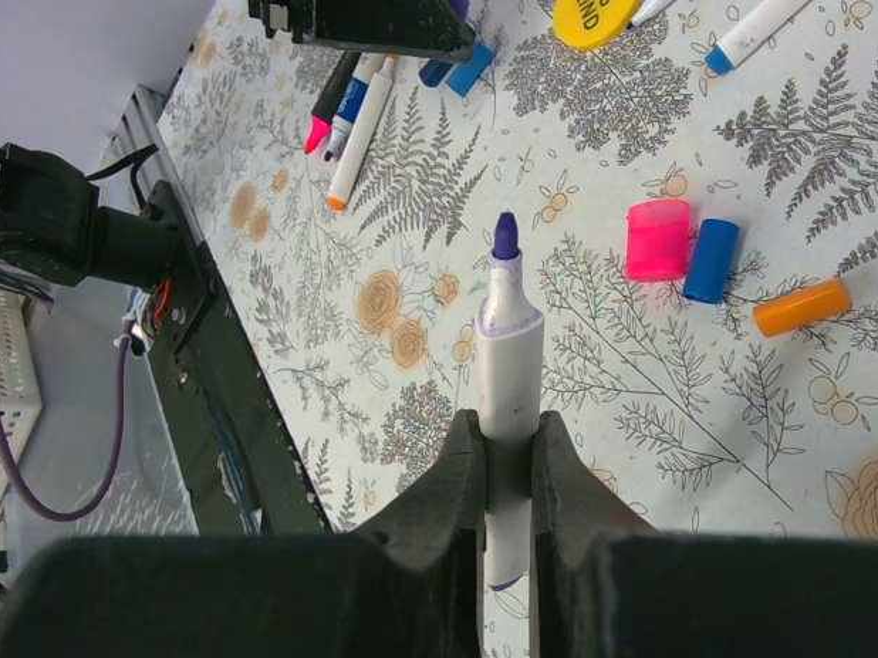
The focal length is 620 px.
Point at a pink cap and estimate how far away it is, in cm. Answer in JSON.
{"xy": [659, 219], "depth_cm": 25.0}
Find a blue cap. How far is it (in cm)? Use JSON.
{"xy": [709, 269], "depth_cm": 23.6}
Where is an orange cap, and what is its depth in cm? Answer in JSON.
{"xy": [819, 301], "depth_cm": 21.3}
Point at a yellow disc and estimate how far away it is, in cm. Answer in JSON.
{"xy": [588, 29], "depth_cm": 30.4}
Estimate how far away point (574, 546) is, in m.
0.071
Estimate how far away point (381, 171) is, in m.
0.397
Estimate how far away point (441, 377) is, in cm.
33.1
